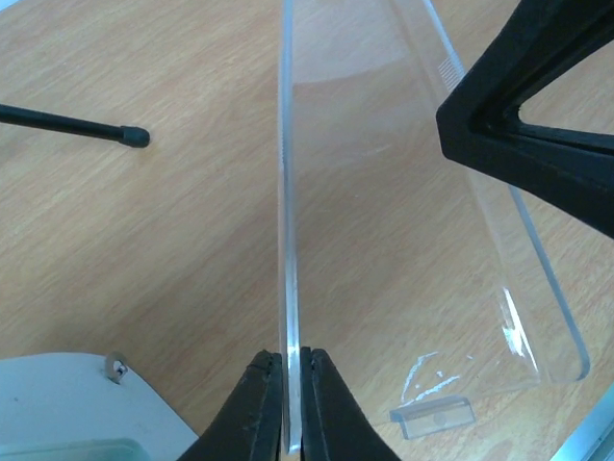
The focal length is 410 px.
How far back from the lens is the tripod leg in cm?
About 35.2 cm

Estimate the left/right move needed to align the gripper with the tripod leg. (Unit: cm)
14.4 cm left

